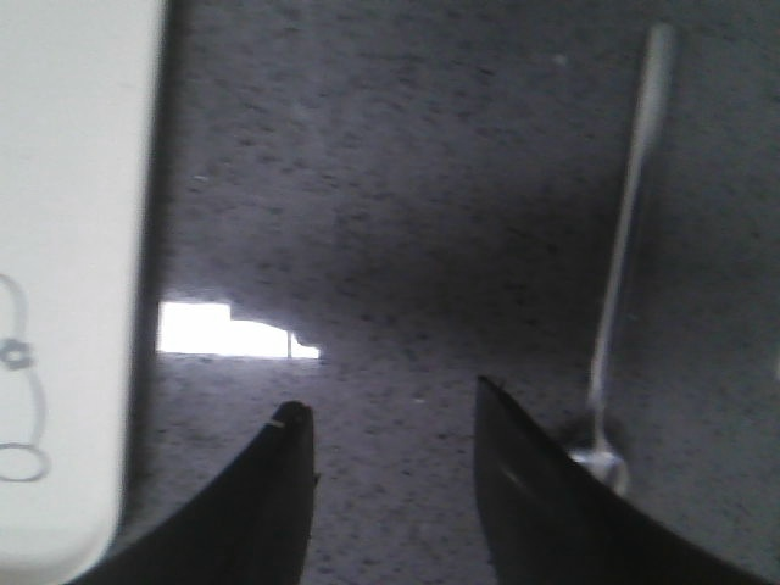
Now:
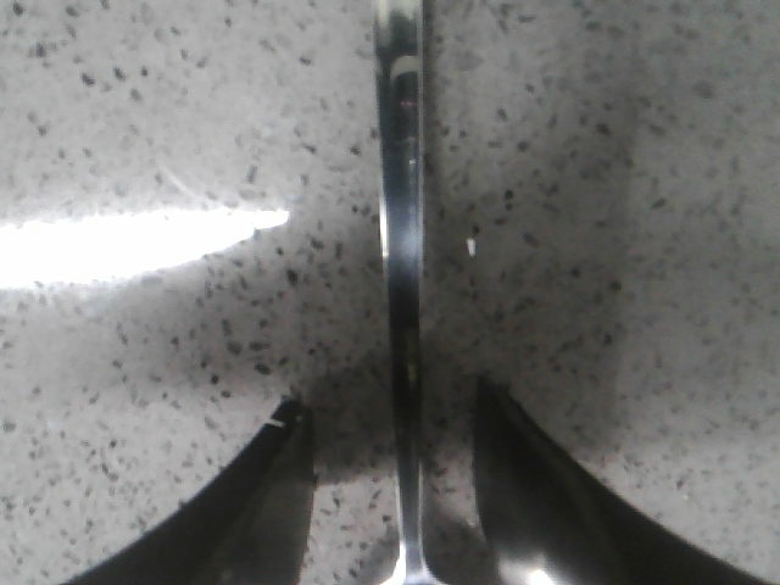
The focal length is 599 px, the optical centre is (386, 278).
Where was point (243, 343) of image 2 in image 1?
[514, 283]
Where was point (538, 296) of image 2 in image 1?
[682, 278]
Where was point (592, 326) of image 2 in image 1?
[711, 301]
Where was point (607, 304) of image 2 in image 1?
[720, 288]
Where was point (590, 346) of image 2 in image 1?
[708, 313]
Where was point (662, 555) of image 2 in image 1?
on the gripper
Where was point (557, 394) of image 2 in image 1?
[687, 341]
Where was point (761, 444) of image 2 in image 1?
out of view
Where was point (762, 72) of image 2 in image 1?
out of view
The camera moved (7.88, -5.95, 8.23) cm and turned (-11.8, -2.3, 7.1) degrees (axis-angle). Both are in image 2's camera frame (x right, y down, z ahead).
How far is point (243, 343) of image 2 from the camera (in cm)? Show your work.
Same point in image 1: (514, 283)
Lens distortion: small
Without the rotation = (514, 283) rotated by (11.8, 2.3, -7.1) degrees = (534, 140)
Parallax in x = 534 - 243 = 291 px
Pixels from centre = 534 - 386 = 148 px
Depth = (focal length × move right - pixels from centre × move ahead) / parallax = (599 × 7.88 - 148 × 8.23) / 291 = (4720.12 - 1218.04) / 291 = 3502.08 / 291 = 12.0 cm
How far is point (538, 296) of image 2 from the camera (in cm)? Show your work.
Same point in image 1: (682, 278)
Lens distortion: small
Without the rotation = (682, 278) rotated by (11.8, 2.3, -7.1) degrees = (711, 111)
Parallax in y = 111 - 296 = -185 px
Pixels from centre = 111 - 278 = -167 px
Depth = (focal length × move down - pixels from centre × move ahead) / parallax = (599 × (-5.95) - (-167) × 8.23) / (-185) = (-3564.05 - (-1374.41)) / (-185) = -2189.64 / (-185) = 11.8 cm
